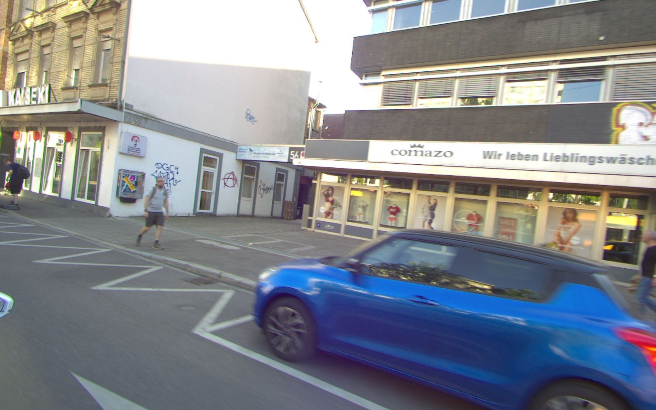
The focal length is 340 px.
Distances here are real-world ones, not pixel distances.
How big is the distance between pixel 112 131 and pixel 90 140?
2.43 m

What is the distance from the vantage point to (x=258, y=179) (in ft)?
65.3

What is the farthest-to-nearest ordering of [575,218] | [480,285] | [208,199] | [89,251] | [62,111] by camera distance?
[208,199]
[62,111]
[575,218]
[89,251]
[480,285]

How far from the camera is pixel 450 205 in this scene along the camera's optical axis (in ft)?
41.7

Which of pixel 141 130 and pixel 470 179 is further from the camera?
pixel 141 130

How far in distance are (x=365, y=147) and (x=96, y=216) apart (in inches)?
418

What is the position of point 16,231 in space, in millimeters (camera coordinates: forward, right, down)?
(8456, -7837, 428)

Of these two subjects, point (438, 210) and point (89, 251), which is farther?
point (438, 210)

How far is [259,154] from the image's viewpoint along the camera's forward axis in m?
17.4

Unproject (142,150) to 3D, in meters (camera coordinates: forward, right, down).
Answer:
(13.63, -7.57, -2.47)

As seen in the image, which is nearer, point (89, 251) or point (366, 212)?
point (89, 251)

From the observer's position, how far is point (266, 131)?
66.1ft

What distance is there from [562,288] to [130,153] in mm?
14662

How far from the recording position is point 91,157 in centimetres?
1385

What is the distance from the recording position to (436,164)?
11687mm

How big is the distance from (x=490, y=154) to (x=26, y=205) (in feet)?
57.9

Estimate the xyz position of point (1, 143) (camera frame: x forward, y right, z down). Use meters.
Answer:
(18.39, -17.90, -3.70)

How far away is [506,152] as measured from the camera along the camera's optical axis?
10659mm

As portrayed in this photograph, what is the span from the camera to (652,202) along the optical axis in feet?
32.4

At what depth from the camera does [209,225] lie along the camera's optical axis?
1385cm

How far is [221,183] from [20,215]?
26.4ft

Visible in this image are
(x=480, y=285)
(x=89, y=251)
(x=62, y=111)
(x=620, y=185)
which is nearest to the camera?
(x=480, y=285)

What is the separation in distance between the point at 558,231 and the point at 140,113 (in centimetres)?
1596
